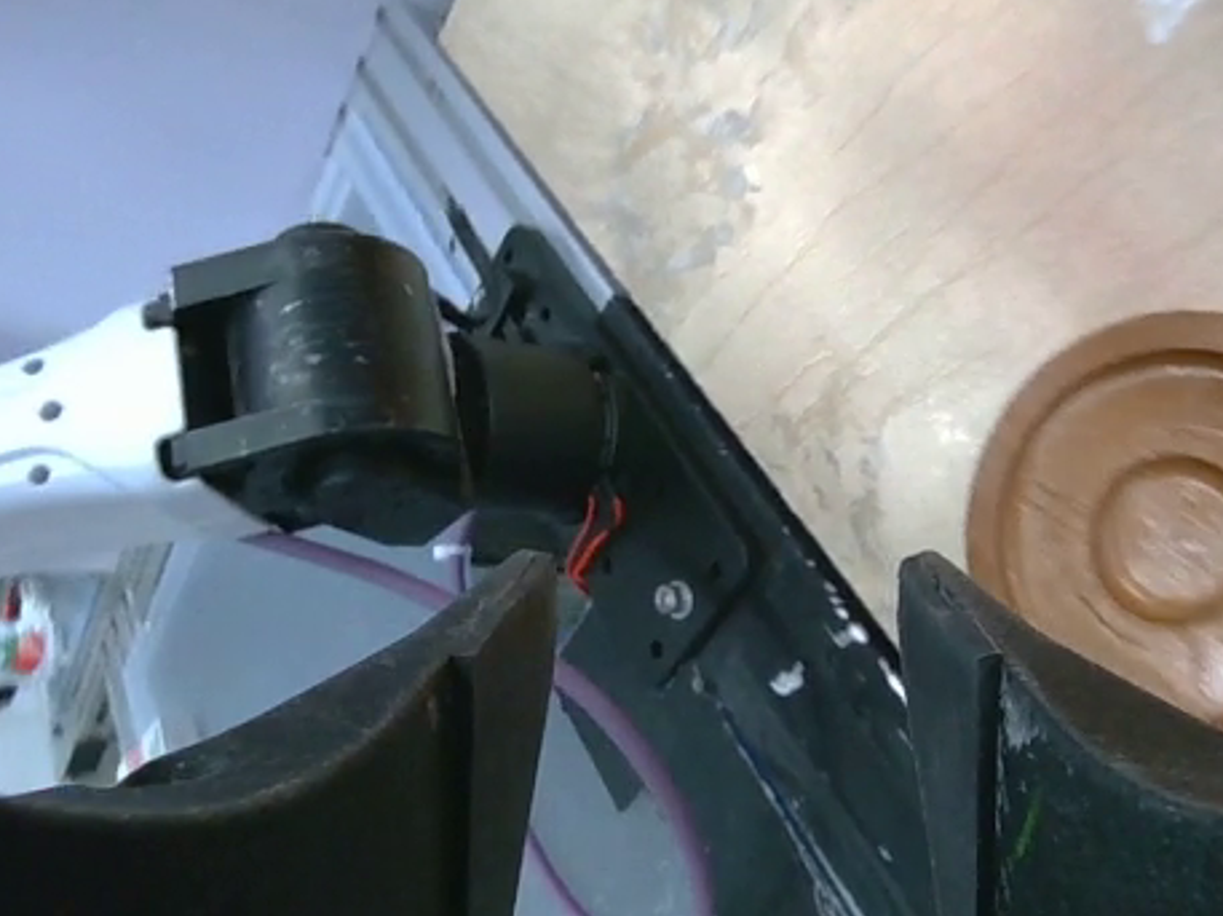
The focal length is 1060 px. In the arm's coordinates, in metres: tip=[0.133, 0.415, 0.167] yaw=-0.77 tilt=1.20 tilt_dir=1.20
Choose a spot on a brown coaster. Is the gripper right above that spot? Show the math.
Brown coaster: pixel (1202, 504)
Going straight down, the gripper lands at: (1161, 589)
Gap right in the picture ≈ 0.012 m
Gap up in the picture ≈ 0.020 m
Picture right, in the arm's axes = (cos(yaw), sin(yaw)) = (cos(-0.77), sin(-0.77)) = (0.718, -0.696)
Picture up, in the arm's axes = (-sin(yaw), cos(yaw)) = (0.696, 0.718)
Move = gap right * picture right + gap up * picture up = 0.012 * (0.718, -0.696) + 0.020 * (0.696, 0.718) = (0.023, 0.006) m
New position = tip + move = (0.133, 0.415) + (0.023, 0.006) = (0.156, 0.421) m
Length of the move = sqrt(0.023^2 + 0.006^2) = 0.024 m
Lined up (within 0.02 m)? 0.024 >= 0.02, so no
